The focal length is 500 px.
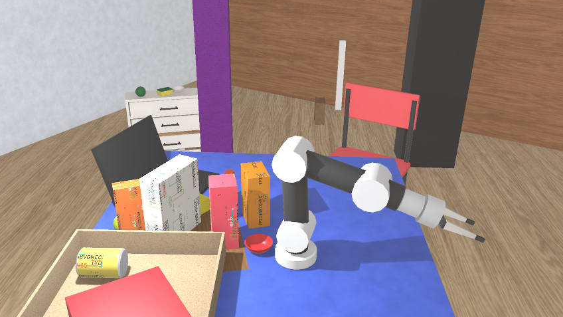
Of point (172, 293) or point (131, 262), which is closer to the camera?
point (172, 293)

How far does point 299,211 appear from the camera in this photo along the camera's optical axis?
50.15 inches

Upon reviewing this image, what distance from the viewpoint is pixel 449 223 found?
1132 millimetres

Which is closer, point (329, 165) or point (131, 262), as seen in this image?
point (329, 165)

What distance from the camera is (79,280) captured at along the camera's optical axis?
126.7cm

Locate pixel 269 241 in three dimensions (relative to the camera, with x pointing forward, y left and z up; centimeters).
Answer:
(140.9, 3.3, -23.4)

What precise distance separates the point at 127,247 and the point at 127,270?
79 mm

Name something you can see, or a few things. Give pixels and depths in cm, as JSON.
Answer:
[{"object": "can", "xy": [101, 262], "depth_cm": 123.8}, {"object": "bowl", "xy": [258, 243], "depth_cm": 142.1}, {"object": "box", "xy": [255, 194], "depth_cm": 145.2}]

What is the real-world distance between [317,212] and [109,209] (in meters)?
0.657

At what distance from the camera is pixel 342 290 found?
125.2 cm

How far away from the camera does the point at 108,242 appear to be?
1.356 metres

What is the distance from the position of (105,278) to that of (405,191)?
0.782 metres

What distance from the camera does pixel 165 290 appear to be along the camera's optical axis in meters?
1.152

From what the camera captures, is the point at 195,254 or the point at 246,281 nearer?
the point at 246,281

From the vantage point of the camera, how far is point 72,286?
4.095ft

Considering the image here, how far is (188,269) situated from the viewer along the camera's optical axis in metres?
1.314

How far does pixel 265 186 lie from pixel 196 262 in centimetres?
29.0

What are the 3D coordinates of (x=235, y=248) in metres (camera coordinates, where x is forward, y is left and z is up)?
(1.404, 0.129, -0.252)
